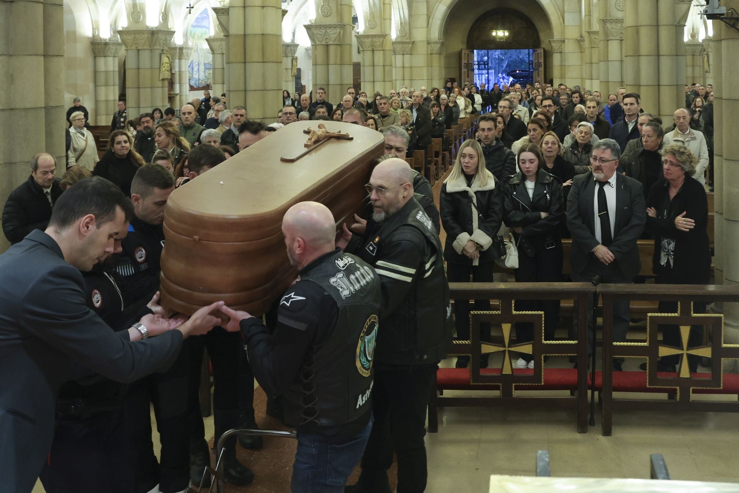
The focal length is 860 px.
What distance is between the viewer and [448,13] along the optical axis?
114 feet

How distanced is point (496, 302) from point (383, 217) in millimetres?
3508

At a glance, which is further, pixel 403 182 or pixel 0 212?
pixel 0 212

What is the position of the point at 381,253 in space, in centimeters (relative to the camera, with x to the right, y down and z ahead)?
(5, 3, 385)

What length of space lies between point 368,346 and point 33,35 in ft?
16.5

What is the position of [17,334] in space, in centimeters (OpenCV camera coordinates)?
(-119, 30, 290)

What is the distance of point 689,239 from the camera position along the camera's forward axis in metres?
6.11

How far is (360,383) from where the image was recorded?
3.40 metres

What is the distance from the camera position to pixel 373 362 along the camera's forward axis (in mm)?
3783

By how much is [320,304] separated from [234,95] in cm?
968

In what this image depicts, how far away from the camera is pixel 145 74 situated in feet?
74.3

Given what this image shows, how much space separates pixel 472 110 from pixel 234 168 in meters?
21.5

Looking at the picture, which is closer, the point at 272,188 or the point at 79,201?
the point at 79,201

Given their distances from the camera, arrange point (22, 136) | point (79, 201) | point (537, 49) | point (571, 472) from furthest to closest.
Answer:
point (537, 49) → point (22, 136) → point (571, 472) → point (79, 201)

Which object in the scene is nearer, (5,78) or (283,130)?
(283,130)

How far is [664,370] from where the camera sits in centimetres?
612

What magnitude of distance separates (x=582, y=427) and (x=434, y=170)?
33.4ft

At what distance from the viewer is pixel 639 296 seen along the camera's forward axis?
16.7ft

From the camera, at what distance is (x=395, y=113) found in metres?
12.8

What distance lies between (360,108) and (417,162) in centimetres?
208

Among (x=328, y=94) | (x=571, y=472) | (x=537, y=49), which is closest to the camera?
(x=571, y=472)

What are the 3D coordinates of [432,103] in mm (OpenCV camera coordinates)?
(1235, -2817, 16938)

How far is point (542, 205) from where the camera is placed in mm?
6496
